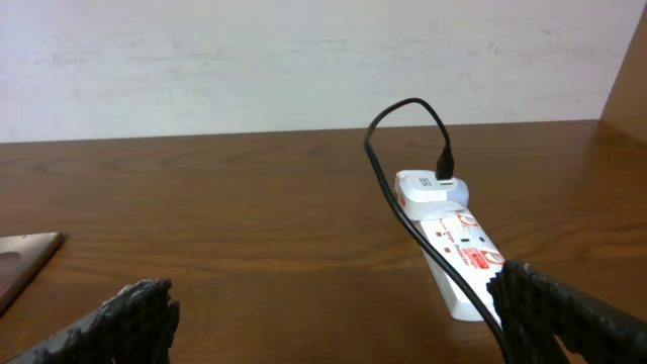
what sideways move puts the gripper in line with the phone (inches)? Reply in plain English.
From here, 12.2 inches to the left.

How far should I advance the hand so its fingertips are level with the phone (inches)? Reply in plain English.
The phone: 8.2 inches.

